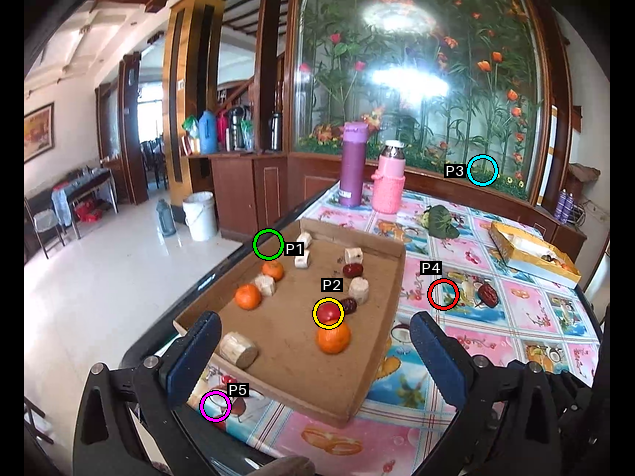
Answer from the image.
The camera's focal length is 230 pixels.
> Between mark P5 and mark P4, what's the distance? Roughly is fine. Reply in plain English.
Approximately 34cm.
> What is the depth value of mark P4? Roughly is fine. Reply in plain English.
Depth: 31cm.
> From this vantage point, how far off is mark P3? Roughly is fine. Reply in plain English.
It's 113cm away.
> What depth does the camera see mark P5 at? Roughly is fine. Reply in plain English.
16cm or so.
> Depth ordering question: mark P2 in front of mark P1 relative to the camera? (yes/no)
Yes
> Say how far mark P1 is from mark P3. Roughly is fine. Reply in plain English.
150cm
